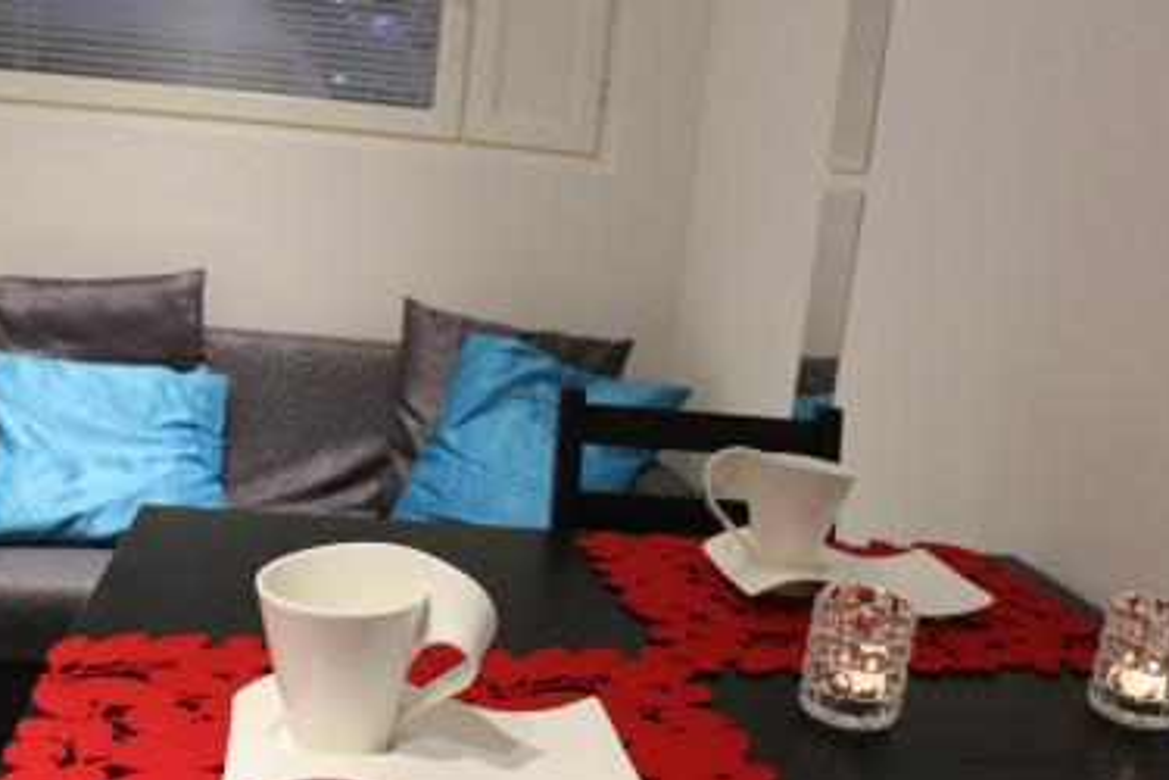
0.06 m of clearance, enough for the white coffee cup near column 366, row 638?
No
